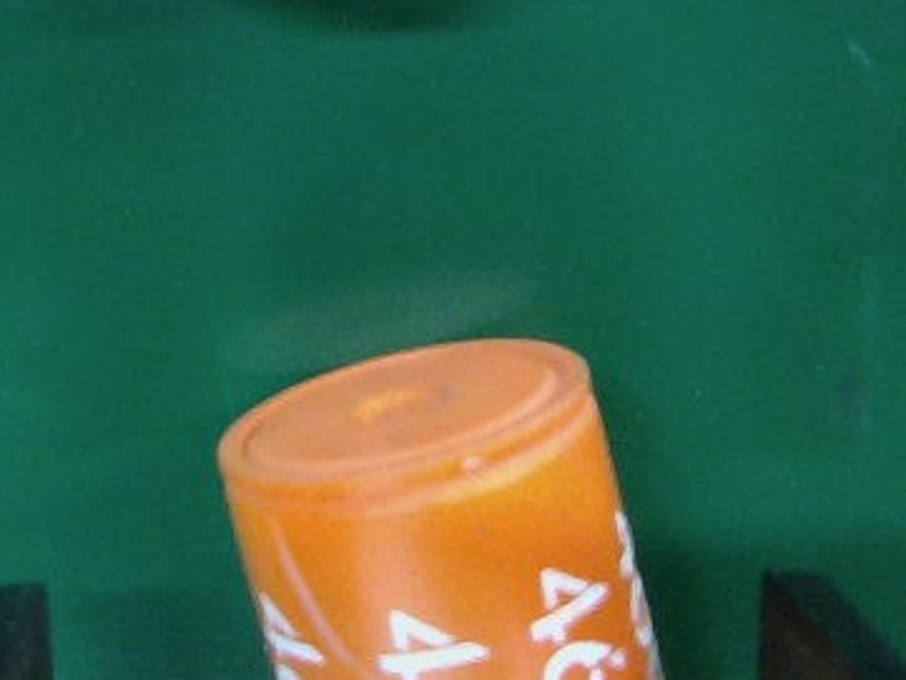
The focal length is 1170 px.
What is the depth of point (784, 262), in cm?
15.7
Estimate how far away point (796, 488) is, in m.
0.161
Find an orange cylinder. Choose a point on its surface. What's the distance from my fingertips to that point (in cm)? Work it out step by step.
Where the fingertips would meet: pixel (397, 605), depth ≈ 16.0 cm
Orange cylinder: pixel (432, 530), depth ≈ 12.2 cm
Ahead = object depth - fingertip depth = 12.2 - 16.0 = -3.8 cm
Right of the fingertips ≈ 0.1 cm
Down from the fingertips ≈ -2.2 cm
Straight-line distance = √(ahead² + right² + down²) = √((-3.8)² + 0.1² + (-2.2)²) = 4.4 cm
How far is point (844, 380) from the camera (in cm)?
15.8
